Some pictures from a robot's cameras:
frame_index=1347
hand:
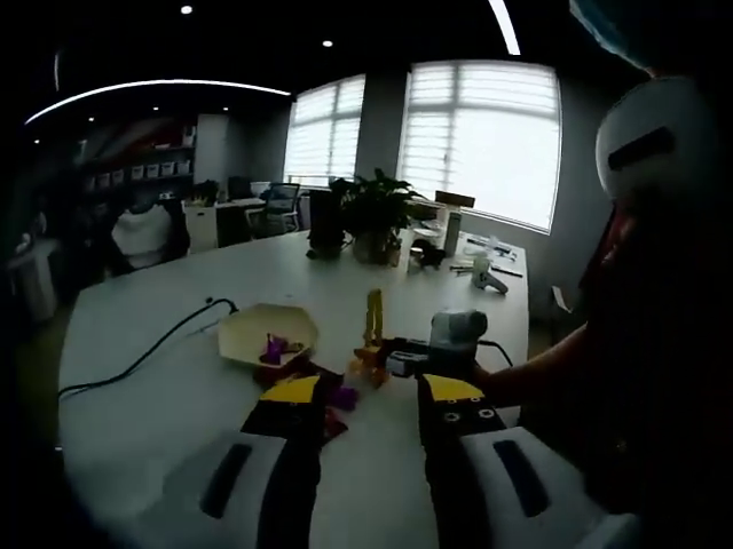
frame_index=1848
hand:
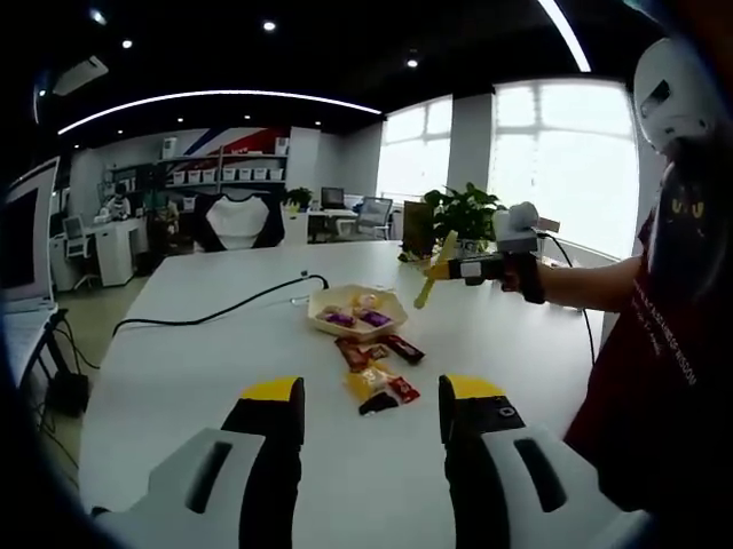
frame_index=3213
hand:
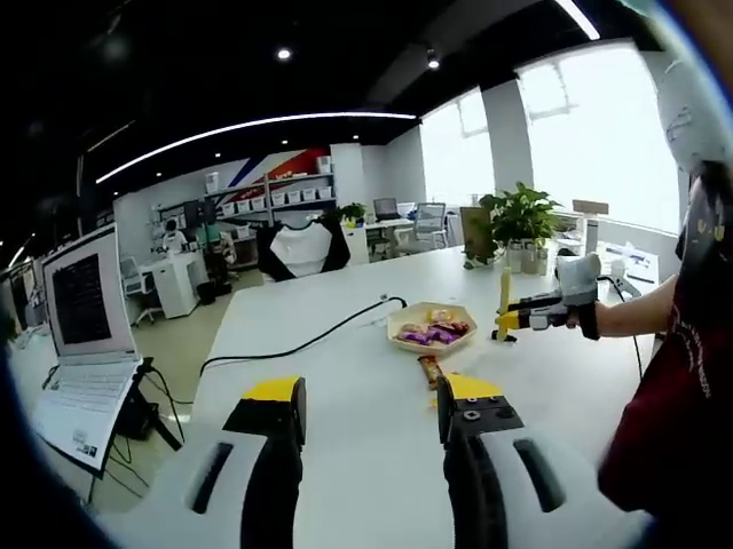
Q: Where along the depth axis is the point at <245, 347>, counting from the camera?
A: 0.53 m or so.
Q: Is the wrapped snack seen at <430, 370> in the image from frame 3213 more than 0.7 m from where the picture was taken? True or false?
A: false
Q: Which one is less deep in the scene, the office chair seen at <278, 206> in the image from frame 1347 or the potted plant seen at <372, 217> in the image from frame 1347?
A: The potted plant is in front.
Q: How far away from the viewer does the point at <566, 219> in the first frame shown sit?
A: The point at <566, 219> in the first frame shown sits about 1.64 m away.
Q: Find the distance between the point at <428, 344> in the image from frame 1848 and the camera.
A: Depth: 0.43 m.
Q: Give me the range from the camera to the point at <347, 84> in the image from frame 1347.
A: The point at <347, 84> in the image from frame 1347 sits about 2.63 m away.
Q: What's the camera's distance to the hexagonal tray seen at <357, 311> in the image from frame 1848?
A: Maybe 0.51 m.
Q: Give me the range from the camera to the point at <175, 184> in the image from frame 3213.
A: 3.68 m.
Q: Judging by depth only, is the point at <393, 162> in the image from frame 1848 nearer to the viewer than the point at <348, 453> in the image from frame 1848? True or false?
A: false
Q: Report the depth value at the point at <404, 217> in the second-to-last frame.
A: Somewhere near 1.22 m.
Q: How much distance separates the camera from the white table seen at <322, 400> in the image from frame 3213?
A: The depth is 0.36 m.
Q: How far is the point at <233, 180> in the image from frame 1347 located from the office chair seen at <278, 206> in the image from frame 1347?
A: About 0.80 m apart.
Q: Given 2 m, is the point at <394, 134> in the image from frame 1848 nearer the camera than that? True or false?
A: false
